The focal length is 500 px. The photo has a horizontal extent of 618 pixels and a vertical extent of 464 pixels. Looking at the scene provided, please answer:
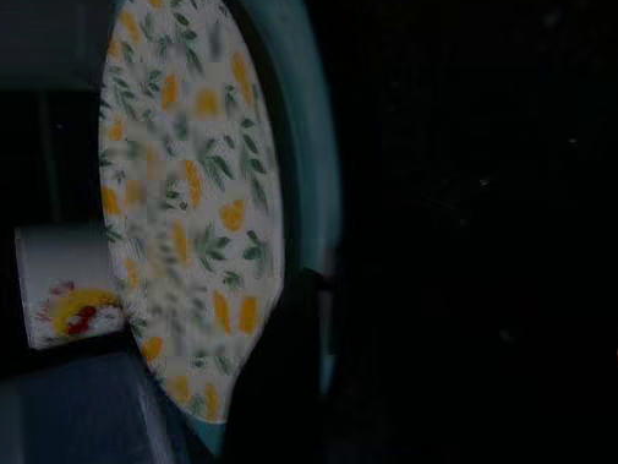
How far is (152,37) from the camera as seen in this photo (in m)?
0.189

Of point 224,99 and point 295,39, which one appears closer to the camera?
point 295,39

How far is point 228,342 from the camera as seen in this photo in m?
0.180

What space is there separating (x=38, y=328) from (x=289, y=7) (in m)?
0.259

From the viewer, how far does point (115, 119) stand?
0.243 m

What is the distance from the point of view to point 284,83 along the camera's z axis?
12.0 cm

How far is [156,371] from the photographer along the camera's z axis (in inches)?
9.54

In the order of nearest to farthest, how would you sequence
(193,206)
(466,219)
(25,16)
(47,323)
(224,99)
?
(466,219)
(224,99)
(193,206)
(25,16)
(47,323)

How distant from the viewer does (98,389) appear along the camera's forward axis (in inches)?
13.45

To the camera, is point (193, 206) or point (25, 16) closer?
point (193, 206)

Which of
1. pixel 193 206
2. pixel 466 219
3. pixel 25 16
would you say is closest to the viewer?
pixel 466 219

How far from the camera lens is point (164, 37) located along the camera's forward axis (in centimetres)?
18.0

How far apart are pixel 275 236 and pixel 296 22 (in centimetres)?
5.5

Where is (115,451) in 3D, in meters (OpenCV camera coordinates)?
(-0.122, 0.138, 0.313)

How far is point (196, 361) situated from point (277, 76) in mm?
131

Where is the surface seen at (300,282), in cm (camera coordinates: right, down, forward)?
(-0.2, 1.0, 10.3)

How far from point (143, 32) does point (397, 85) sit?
12.9 cm

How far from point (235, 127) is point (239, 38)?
2.6 centimetres

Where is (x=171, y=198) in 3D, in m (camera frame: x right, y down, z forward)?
(-0.058, -0.014, 0.208)

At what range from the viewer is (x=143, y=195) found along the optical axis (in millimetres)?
233

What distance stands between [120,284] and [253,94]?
178 millimetres

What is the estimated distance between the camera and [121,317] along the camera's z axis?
319mm

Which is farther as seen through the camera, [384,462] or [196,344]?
[196,344]
